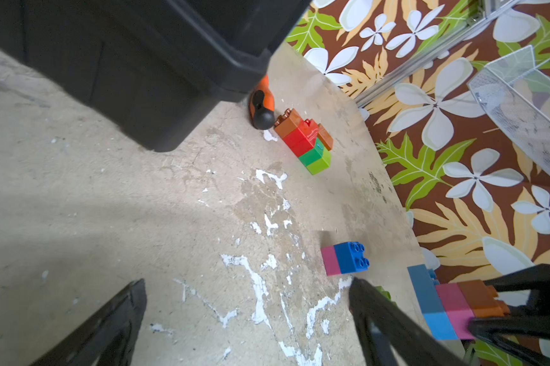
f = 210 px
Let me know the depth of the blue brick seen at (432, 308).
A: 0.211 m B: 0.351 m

A

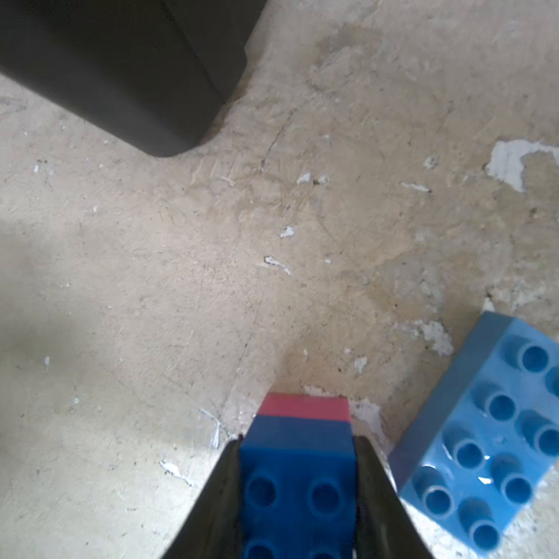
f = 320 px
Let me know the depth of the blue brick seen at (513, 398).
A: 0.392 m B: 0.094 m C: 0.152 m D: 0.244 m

B

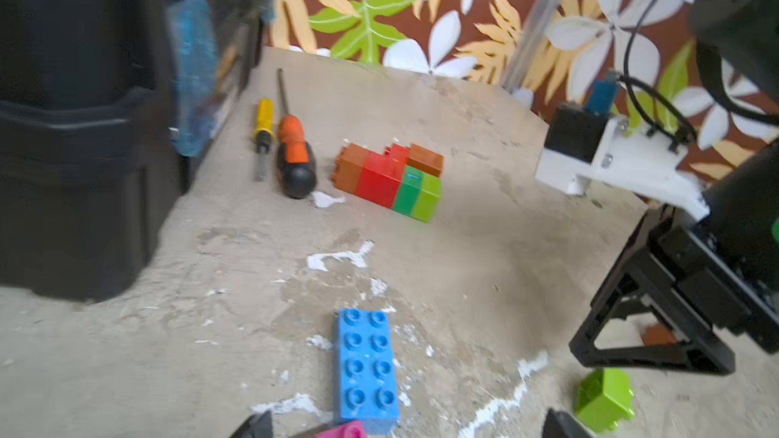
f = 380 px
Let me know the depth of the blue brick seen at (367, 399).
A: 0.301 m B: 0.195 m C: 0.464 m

B

